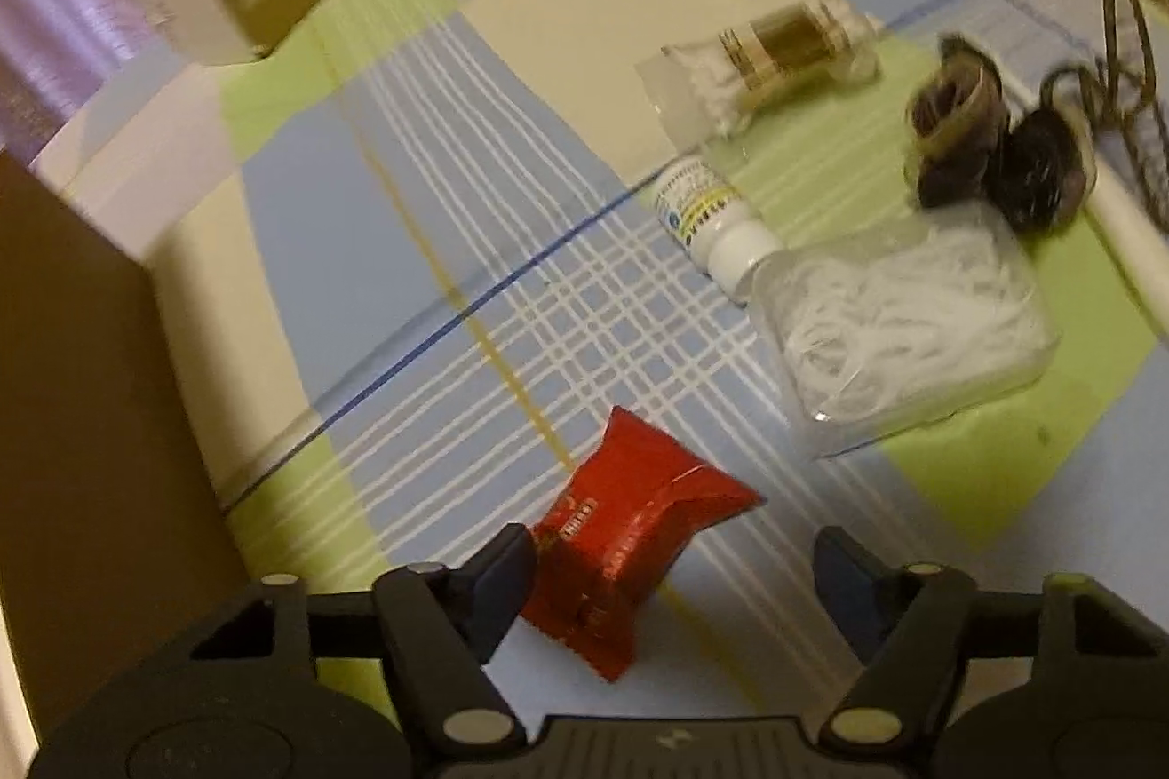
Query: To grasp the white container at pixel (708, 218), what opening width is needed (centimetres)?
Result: approximately 2.4 cm
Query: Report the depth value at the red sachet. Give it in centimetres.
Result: approximately 17.8 cm
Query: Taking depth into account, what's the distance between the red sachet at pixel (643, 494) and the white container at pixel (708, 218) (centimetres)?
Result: approximately 8.8 cm
